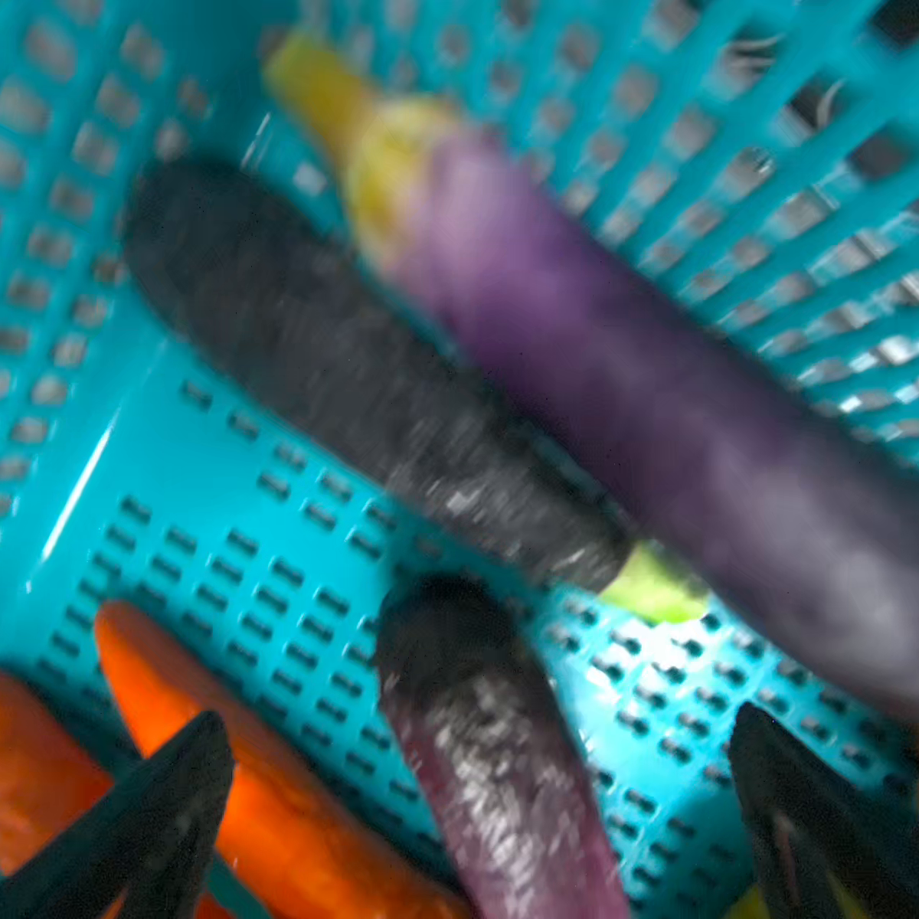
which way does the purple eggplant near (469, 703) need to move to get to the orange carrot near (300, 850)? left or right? left
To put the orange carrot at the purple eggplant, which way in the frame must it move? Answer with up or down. up
